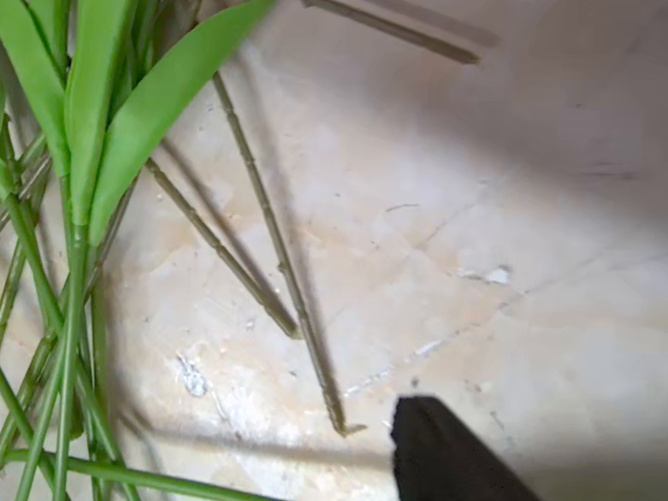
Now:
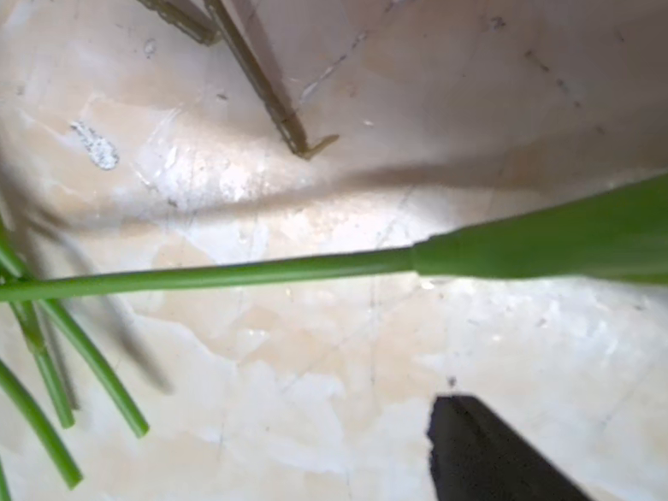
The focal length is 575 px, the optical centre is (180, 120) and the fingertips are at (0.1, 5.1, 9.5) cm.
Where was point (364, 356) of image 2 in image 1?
out of view
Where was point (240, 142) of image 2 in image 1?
[298, 409]
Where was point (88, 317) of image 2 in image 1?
out of view
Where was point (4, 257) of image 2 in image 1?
[106, 441]
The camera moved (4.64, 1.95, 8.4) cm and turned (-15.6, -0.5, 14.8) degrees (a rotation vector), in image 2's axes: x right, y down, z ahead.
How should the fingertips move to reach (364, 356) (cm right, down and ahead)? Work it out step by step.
Same point in image 1: out of view, so can't triangulate
Depth ≈ 14.4 cm
Right of the camera ≈ 4.6 cm
Down from the camera ≈ 5.5 cm
From the fingertips = (right, down, depth) − fingertips = (4.6, 5.5, 14.4) − (0.1, 5.1, 9.5) = (4.5, 0.4, 4.9) cm
Between the fingers? no
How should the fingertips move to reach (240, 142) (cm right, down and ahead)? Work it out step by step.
Same point in image 1: (298, 409)
Lens distortion: small
Without the rotation = (298, 409) rotated by (15.6, 0.5, -14.8) degrees = (338, 199)
Parallax in x = 338 − 240 = 98 px
Pixels from centre = 338 − 180 = 158 px
Depth = (focal length × move right − pixels from centre × move ahead) ÷ parallax = (575 × 4.64 − 158 × 8.4) ÷ 98 = (2668 − 1327.2) ÷ 98 = 1340.8 ÷ 98 = 13.7 cm
Right of the camera = (x − centre x) × depth ÷ focal length = (240 − 180) × 13.7 ÷ 575 = 1.4 cm
Down from the camera = (y − centre y) × depth ÷ focal length = (142 − 120) × 13.7 ÷ 575 = 0.5 cm
From the fingertips = (right, down, depth) − fingertips = (1.4, 0.5, 13.7) − (0.1, 5.1, 9.5) = (1.3, -4.6, 4.2) cm
Between the fingers? no
